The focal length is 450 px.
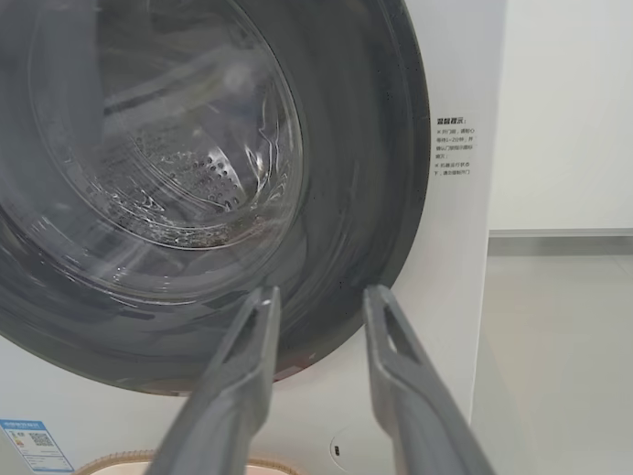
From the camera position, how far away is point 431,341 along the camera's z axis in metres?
0.461

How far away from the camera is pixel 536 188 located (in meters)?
1.023

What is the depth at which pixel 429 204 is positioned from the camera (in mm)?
395

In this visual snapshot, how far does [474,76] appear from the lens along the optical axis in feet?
1.152

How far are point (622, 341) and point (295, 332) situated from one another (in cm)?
72.0

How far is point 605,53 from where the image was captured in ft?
2.937

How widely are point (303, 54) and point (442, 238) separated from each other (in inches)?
7.58

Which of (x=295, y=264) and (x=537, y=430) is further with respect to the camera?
(x=537, y=430)

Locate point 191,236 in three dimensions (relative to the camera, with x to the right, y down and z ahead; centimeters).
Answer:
(-12.7, 0.0, 47.1)

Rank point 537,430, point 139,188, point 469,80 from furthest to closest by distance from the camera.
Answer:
point 537,430 > point 139,188 > point 469,80

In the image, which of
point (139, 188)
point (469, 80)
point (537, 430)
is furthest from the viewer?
point (537, 430)

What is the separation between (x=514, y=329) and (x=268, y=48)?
2.482 ft

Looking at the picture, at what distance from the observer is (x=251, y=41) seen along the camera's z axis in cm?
37.0

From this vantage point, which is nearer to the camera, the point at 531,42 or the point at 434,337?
the point at 434,337

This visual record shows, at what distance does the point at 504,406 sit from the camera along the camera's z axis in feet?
2.294

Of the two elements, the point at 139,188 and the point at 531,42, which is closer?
the point at 139,188

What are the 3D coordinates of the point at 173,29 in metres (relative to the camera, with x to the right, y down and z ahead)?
(-0.114, -0.165, 0.386)

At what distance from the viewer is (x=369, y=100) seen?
350mm

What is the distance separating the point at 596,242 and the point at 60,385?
1259 millimetres

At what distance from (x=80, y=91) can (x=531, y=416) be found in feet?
2.413

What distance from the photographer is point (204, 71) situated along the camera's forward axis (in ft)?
1.318

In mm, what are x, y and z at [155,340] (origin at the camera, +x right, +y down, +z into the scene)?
(-162, 105, 453)

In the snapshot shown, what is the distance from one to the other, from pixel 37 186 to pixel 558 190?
39.33 inches
